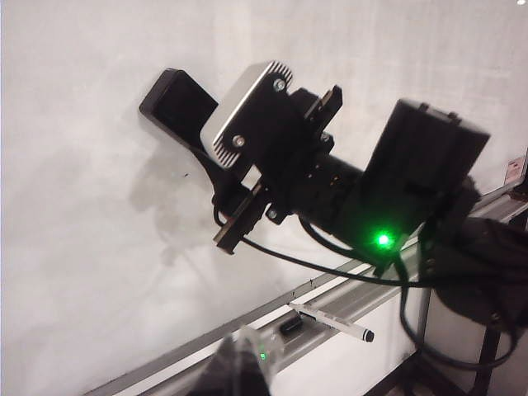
the marker at (x=330, y=320) distance (gripper tips): 0.437 m
gripper lateral delta to the whiteboard at (x=82, y=248): left by 0.166 m
fingertip approach distance the black eraser at (x=177, y=103): 0.270 m
the whiteboard at (x=82, y=248) forward distance from tips along the tool axis: 0.214 m
L/R of the black eraser at (x=177, y=103) w.r.t. gripper: left
